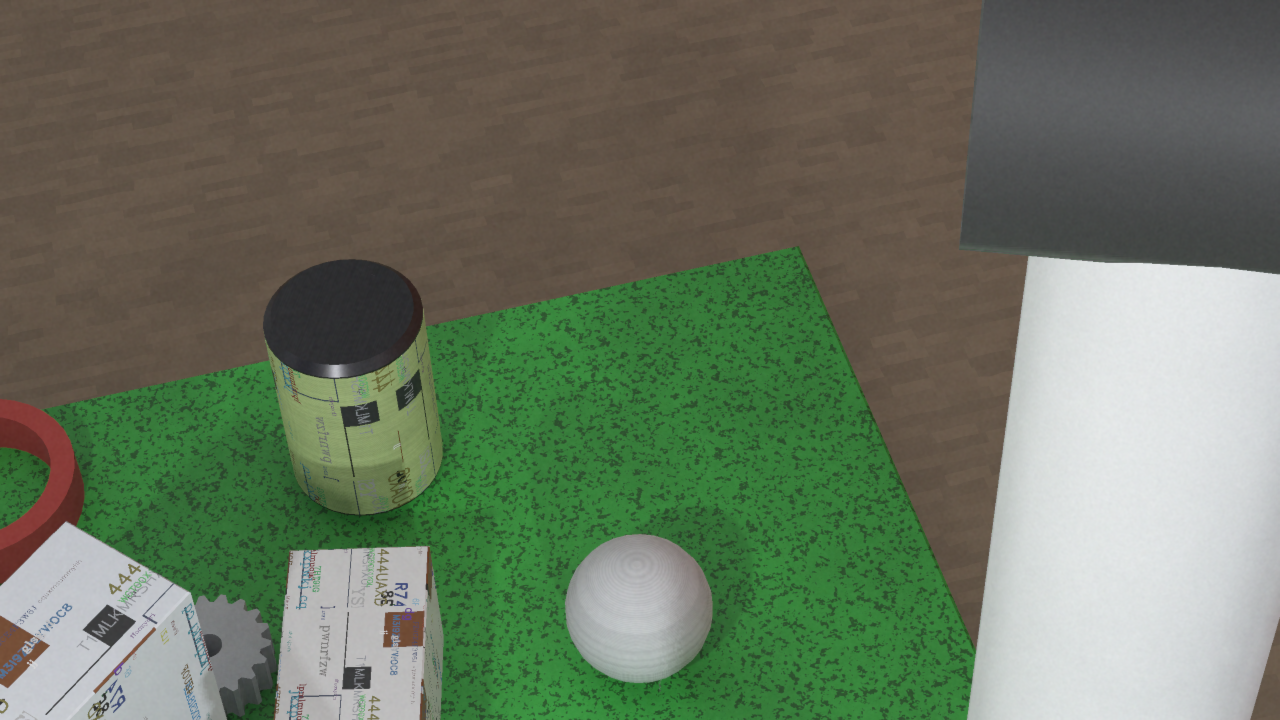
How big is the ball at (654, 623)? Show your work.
True size ~ 6.5 cm
Endpoints: (587, 556), (691, 660)
Size in pixels = sqrt((691 - 587)**2 + (660 - 556)**2) = 147 px
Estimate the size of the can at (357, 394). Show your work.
True size ~ 12.5 cm
Endpoints: (331, 261), (381, 512)
Size in pixels = sqrt((381 - 331)**2 + (512 - 261)**2) = 256 px
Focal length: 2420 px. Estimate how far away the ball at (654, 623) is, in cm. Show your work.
Distance = focal length * true size / size in pixels = 2420 * 6.5 / 147 = 107.0 cm
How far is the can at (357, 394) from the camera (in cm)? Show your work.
Distance = focal length * true size / size in pixels = 2420 * 12.5 / 256 = 118.2 cm
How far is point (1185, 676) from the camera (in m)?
0.551
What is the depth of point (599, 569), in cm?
107.0
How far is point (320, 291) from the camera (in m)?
1.121
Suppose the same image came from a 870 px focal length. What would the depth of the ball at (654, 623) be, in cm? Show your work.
Distance = focal length * true size / size in pixels = 870 * 6.5 / 147 = 38.5 cm
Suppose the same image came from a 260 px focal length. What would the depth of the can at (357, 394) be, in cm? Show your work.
Distance = focal length * true size / size in pixels = 260 * 12.5 / 256 = 12.7 cm
